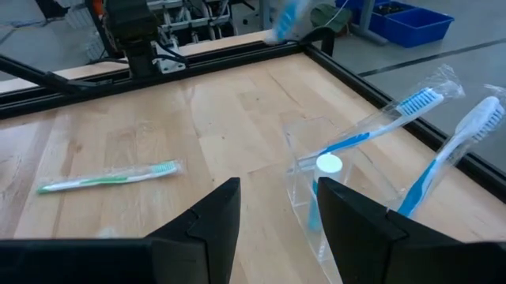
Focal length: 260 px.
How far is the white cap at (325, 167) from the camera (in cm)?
23.0
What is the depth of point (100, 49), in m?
2.354
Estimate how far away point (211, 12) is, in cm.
198.0
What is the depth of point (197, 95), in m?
0.497
